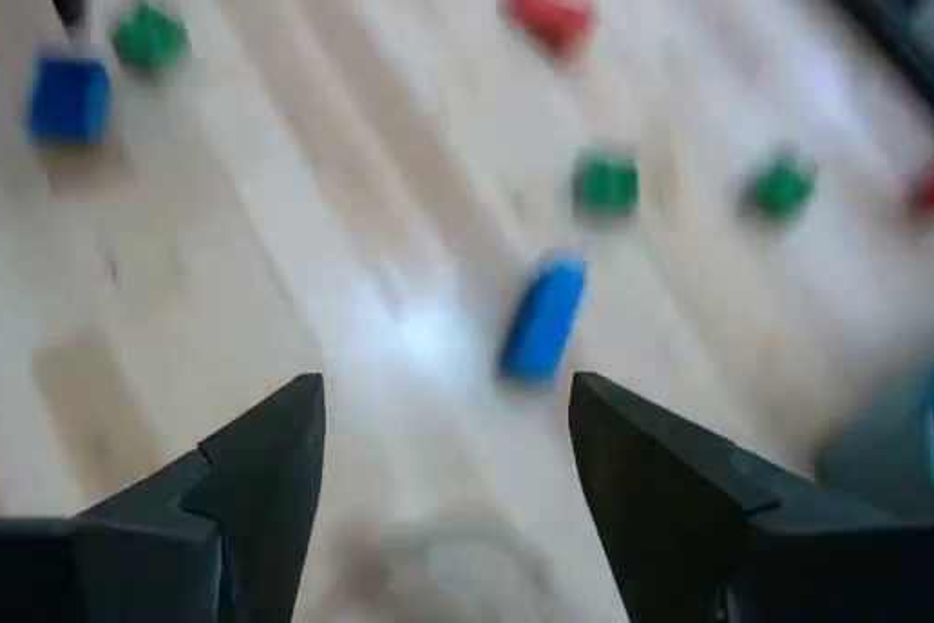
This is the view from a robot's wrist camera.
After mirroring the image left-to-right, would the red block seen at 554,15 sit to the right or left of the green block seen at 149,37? left
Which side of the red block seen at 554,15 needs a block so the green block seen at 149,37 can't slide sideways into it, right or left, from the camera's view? left
